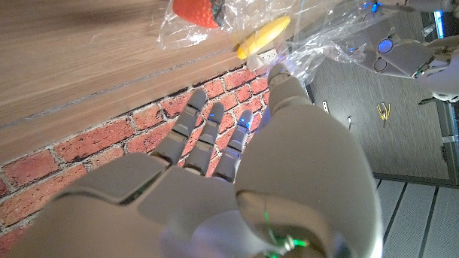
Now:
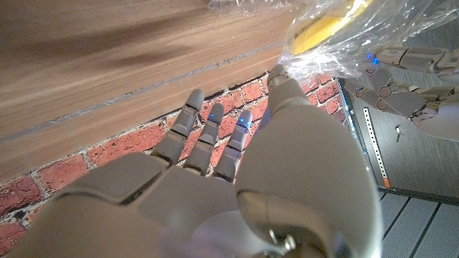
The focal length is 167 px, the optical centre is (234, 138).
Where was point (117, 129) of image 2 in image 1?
[83, 124]
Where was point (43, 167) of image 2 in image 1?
[7, 163]
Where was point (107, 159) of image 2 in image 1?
[74, 153]
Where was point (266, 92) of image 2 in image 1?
[228, 89]
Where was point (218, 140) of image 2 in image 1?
hidden
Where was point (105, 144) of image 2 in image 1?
[72, 139]
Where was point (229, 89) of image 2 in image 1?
[193, 87]
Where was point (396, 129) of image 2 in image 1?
[348, 119]
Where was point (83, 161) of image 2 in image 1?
[50, 156]
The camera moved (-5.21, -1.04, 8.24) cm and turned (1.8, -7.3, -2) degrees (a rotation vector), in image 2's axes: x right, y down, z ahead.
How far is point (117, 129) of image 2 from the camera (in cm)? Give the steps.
In image 1: (83, 124)
Lens distortion: small
Corrected for the turn = (83, 124) rotated by (-1.8, 7.3, 2) degrees = (119, 126)
Shift in y = 126 - 129 = -3 px, too small to triangulate
Estimated depth: about 38.7 cm
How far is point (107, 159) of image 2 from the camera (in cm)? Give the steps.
In image 1: (74, 153)
Lens distortion: small
Corrected for the turn = (74, 153) rotated by (-1.8, 7.3, 2) degrees = (110, 152)
Shift in y = 152 - 159 = -7 px, too small to triangulate
Estimated depth: about 44.0 cm
